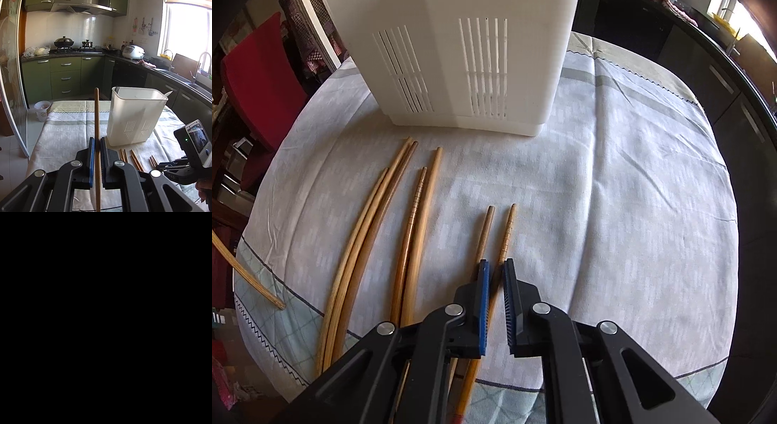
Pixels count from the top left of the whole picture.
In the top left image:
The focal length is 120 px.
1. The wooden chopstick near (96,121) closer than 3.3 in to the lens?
no
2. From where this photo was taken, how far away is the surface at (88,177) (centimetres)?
Roughly 6.7 cm.
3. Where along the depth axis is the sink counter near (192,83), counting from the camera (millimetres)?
It's about 1018 mm away.
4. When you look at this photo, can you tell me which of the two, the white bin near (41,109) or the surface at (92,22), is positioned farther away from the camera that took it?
The surface at (92,22), it's more distant.
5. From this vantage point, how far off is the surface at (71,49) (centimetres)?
Depth: 166.9 cm.
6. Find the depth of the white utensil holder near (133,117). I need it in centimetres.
It's about 27.1 cm away.
